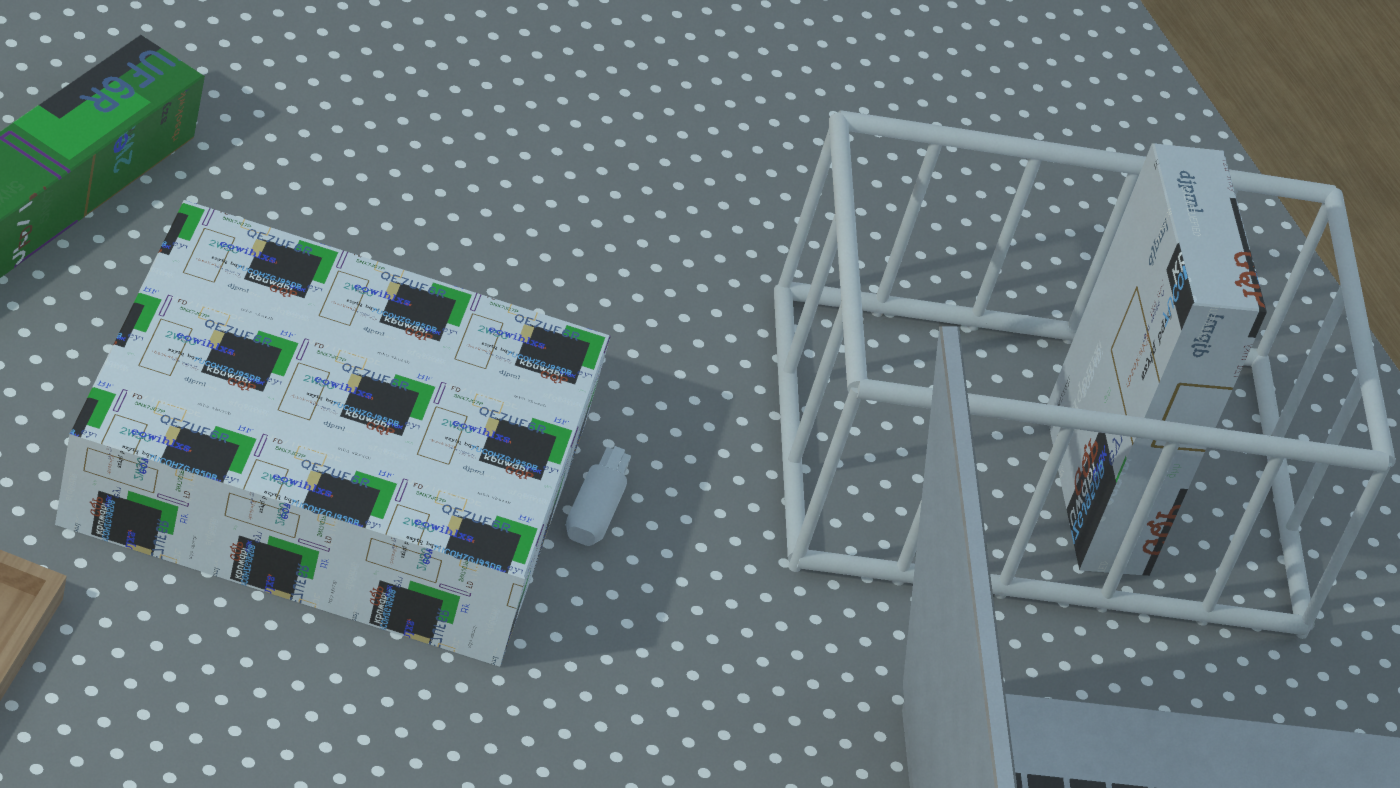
Measured from the camera, the spot at column 989, row 137 is 1.86 m away.
The estimated depth of the spot at column 437, row 669 from the camera is 1.73 m.
For the spot at column 1216, row 125 versus the plug at column 598, row 498, the deeper object is the spot at column 1216, row 125.
The camera is separated from the box at column 1156, row 348 by 1.77 m.
